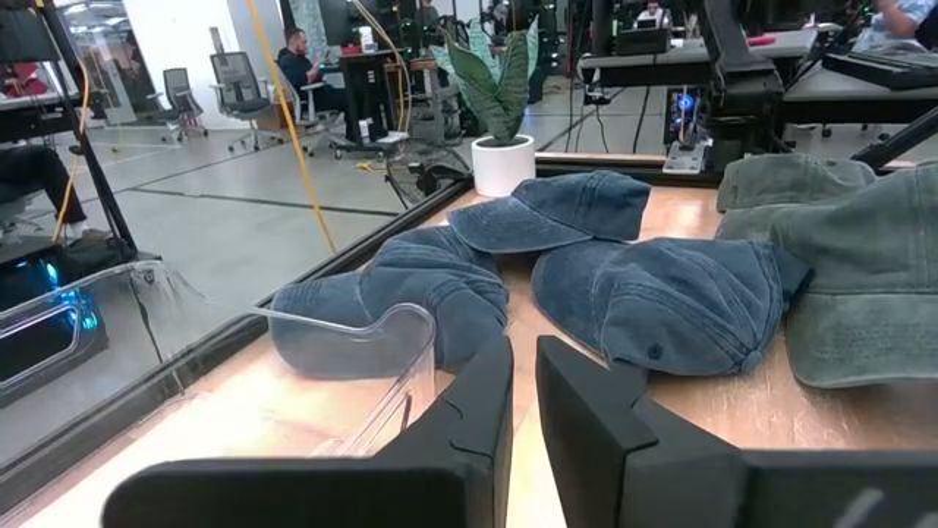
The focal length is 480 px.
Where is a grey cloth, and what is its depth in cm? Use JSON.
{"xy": [669, 302], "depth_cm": 30.5}
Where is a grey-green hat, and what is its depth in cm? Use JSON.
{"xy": [865, 236], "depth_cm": 32.6}
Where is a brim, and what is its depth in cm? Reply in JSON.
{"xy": [500, 226], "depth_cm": 46.4}
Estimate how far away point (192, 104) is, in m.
5.296
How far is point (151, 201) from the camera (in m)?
4.008
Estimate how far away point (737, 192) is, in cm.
46.2
